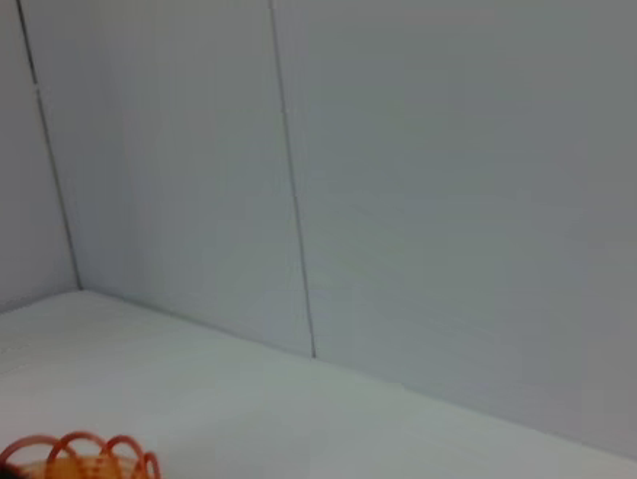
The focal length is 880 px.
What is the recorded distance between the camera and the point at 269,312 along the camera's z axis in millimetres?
719

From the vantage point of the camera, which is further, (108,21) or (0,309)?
(0,309)

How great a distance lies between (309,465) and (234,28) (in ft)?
1.039

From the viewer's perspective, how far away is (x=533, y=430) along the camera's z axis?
1.800 feet

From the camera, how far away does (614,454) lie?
0.510 metres

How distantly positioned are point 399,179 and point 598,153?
143mm

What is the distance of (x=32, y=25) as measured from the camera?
0.868 meters

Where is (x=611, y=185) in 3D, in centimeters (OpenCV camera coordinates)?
(15.3, -2.8, 46.3)

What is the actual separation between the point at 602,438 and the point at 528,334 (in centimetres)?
7.3

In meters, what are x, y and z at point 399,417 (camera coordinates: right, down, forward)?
(0.054, 0.119, 0.585)

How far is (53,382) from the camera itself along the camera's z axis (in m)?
0.718

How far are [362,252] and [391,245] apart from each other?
3.0cm

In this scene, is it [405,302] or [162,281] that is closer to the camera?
[405,302]

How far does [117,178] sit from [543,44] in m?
0.483

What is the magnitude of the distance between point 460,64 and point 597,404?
0.693 ft

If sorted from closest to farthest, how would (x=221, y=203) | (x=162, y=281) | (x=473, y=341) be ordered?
(x=473, y=341), (x=221, y=203), (x=162, y=281)

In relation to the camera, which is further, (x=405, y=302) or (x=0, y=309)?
(x=0, y=309)

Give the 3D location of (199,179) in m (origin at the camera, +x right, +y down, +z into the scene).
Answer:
(-0.099, -0.050, 0.737)

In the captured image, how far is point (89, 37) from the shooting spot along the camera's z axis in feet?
2.623

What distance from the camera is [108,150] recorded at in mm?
834

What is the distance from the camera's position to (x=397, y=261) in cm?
59.4

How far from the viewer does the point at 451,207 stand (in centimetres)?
54.6

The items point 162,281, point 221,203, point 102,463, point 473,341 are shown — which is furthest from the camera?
point 162,281
